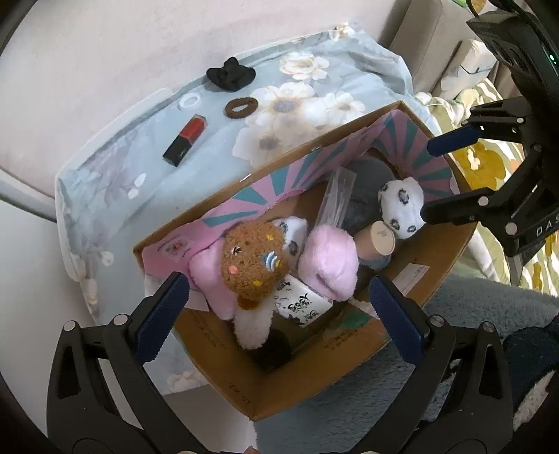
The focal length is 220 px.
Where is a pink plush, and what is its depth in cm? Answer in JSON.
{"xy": [328, 262], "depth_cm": 18.4}
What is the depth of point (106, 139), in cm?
25.0
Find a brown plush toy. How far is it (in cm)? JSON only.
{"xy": [253, 259], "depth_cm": 19.1}
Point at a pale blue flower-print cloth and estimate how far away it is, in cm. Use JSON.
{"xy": [313, 84], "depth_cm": 31.9}
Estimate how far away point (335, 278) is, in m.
0.187
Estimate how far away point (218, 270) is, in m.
0.202
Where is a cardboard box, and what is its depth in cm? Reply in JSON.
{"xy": [208, 344], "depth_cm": 15.1}
